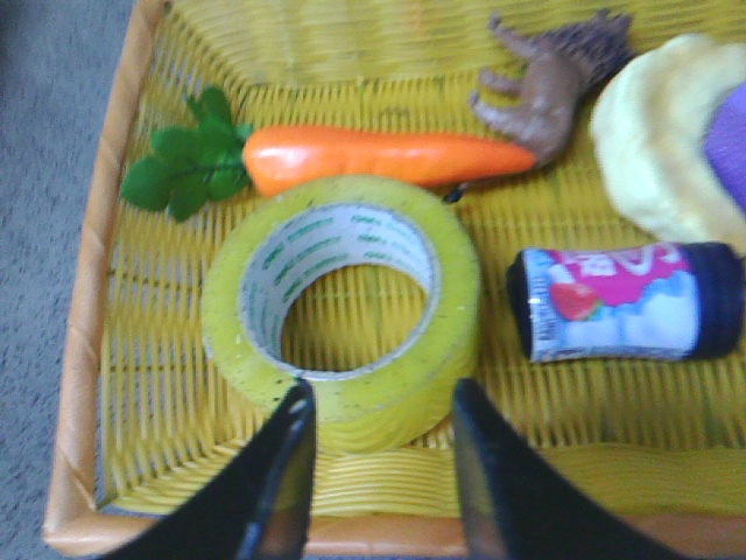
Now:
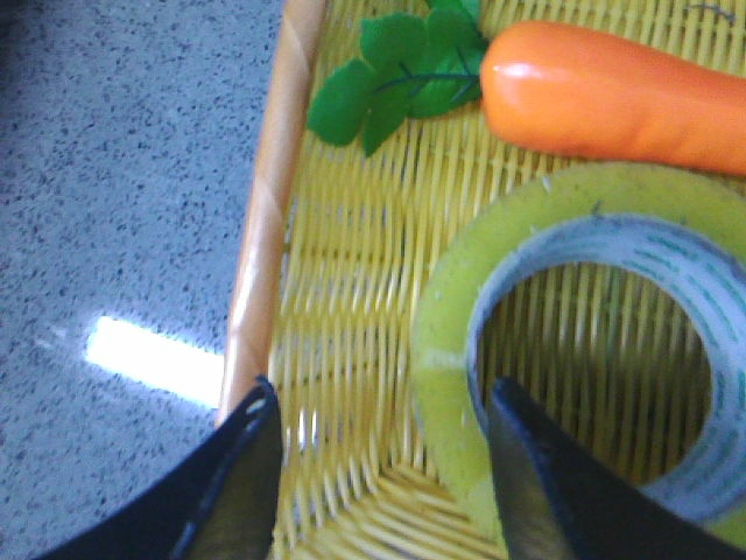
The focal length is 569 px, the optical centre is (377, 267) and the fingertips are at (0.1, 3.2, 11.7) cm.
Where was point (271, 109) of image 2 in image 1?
[93, 186]
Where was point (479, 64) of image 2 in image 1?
[241, 155]
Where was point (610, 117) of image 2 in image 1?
[325, 164]
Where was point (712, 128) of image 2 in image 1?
[388, 160]
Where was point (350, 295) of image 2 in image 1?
[174, 314]
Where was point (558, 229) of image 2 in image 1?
[291, 219]
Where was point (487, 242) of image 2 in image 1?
[246, 237]
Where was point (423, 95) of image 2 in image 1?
[214, 182]
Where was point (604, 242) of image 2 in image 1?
[336, 235]
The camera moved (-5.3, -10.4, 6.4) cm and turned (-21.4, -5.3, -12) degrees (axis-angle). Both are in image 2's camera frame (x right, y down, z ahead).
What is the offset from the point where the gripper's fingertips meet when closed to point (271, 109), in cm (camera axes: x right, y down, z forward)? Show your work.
In image 1: (93, 186)
Lens distortion: small
Without the rotation = (93, 186) rotated by (21.4, 5.3, 12) degrees = (167, -107)
Parallax in y = -107 - 109 = -216 px
Pixels from centre = -107 - 267 = -374 px
Depth = (focal length * move down - pixels from centre * move ahead) / parallax = (569 * (-10.4) - (-374) * 6.4) / (-216) = (-5917.6 - (-2393.6)) / (-216) = -3524 / (-216) = 16.3 cm
Right of the camera = (x - centre x) * depth / focal length = (271 - 377) * 16.3 / 569 = -3.0 cm
Down from the camera = (y - centre y) * depth / focal length = (109 - 267) * 16.3 / 569 = -4.5 cm
Offset = (right, down, depth) - fingertips = (-3.0, -4.5, 16.3) - (0.1, 3.2, 11.7) = (-3.1, -7.7, 4.6) cm
If I closed now, would that point be between the fingertips? no
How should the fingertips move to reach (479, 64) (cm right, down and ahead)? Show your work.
In image 1: (241, 155)
Lens distortion: small
Without the rotation = (241, 155) rotated by (21.4, 5.3, 12) degrees = (332, -116)
Parallax in y = -116 - 64 = -180 px
Pixels from centre = -116 - 267 = -383 px
Depth = (focal length * move down - pixels from centre * move ahead) / parallax = (569 * (-10.4) - (-383) * 6.4) / (-180) = (-5917.6 - (-2451.2)) / (-180) = -3466.4 / (-180) = 19.3 cm
Right of the camera = (x - centre x) * depth / focal length = (479 - 377) * 19.3 / 569 = 3.5 cm
Down from the camera = (y - centre y) * depth / focal length = (64 - 267) * 19.3 / 569 = -6.9 cm
Offset = (right, down, depth) - fingertips = (3.5, -6.9, 19.3) - (0.1, 3.2, 11.7) = (3.4, -10.1, 7.6) cm
If I closed now, would that point be between the fingertips? no
